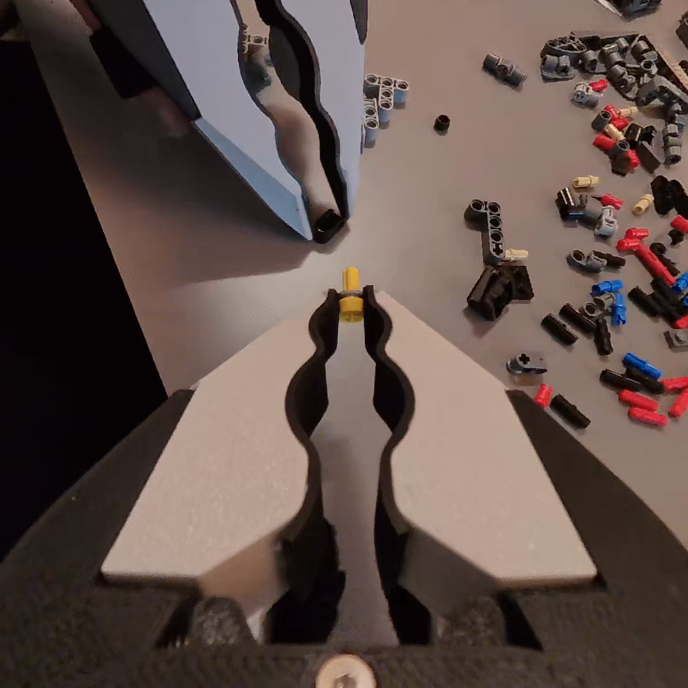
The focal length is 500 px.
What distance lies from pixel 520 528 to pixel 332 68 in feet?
0.550

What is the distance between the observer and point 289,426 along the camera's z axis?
86 mm

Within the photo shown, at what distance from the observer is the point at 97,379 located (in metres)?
0.259

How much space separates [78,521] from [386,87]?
0.244 m

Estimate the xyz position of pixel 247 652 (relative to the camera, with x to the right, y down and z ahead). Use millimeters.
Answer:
(-10, 32, 52)

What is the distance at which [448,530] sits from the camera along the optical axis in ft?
0.226

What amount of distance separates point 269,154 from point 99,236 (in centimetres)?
14.8

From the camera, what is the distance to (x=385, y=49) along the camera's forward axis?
275mm

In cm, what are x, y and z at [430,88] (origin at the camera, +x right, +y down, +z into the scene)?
(4.6, -13.7, 26.8)

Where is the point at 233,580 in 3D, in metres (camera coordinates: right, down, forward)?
(-0.014, 0.031, 0.065)

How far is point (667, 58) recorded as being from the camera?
0.303 meters

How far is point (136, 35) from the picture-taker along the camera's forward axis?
0.151 meters

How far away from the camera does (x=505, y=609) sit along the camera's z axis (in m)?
0.061

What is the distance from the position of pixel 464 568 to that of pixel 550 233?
21.1cm

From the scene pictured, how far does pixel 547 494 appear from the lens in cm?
7.4

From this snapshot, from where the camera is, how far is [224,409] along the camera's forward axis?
89mm
